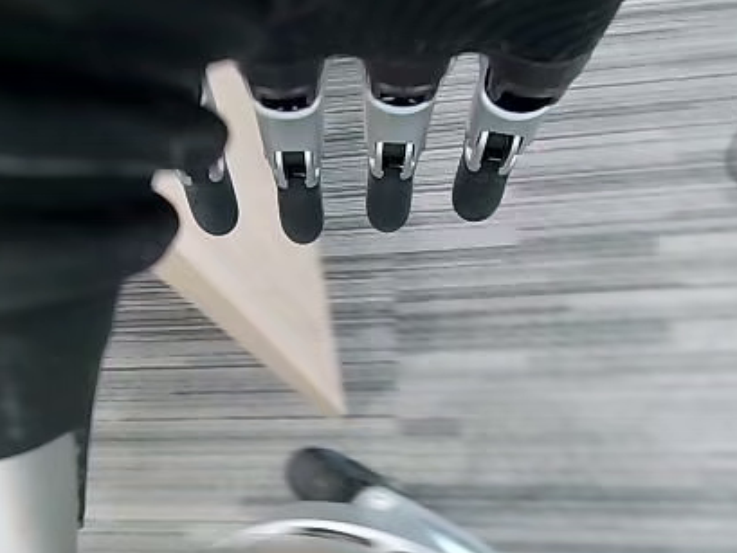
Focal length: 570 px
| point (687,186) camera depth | 69.0 centimeters |
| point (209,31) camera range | 6.5 centimeters |
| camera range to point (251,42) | 7.3 centimeters |
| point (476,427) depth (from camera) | 60.9 centimeters |
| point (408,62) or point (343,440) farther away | Point (343,440) |
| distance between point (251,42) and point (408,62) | 3.2 centimeters |
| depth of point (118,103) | 5.8 centimeters |
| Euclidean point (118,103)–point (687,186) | 73.2 centimeters |
